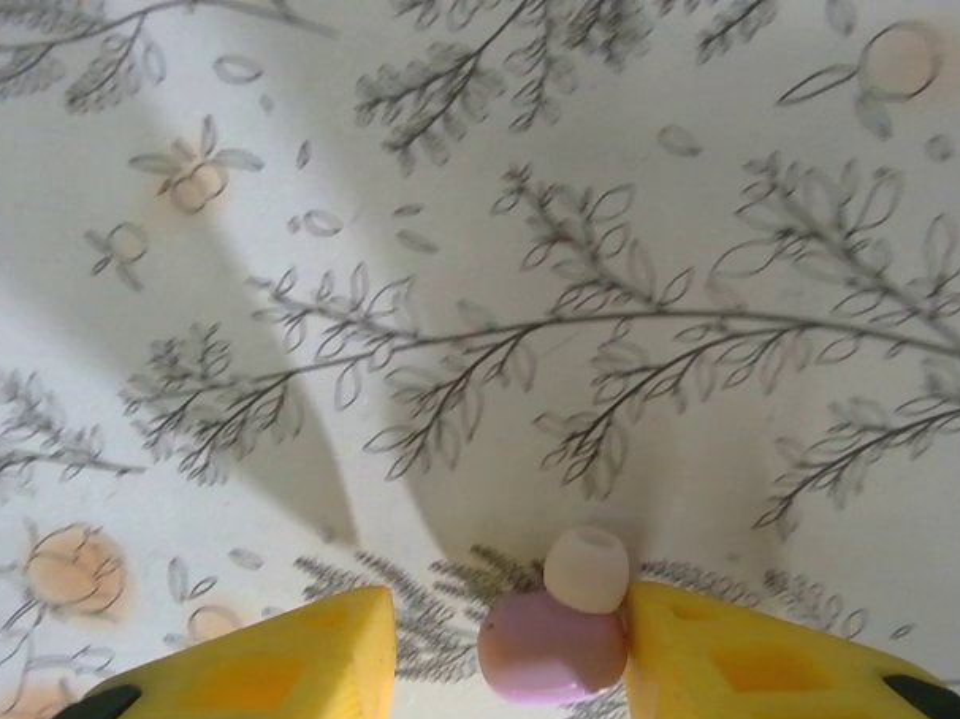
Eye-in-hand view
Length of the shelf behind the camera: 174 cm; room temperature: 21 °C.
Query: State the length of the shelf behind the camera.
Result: The shelf behind the camera is 174 cm long.
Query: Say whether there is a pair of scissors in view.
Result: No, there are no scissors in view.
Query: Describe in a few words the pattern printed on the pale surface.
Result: Leafy branches and round fruit or flowers
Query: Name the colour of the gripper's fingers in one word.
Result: Yellow
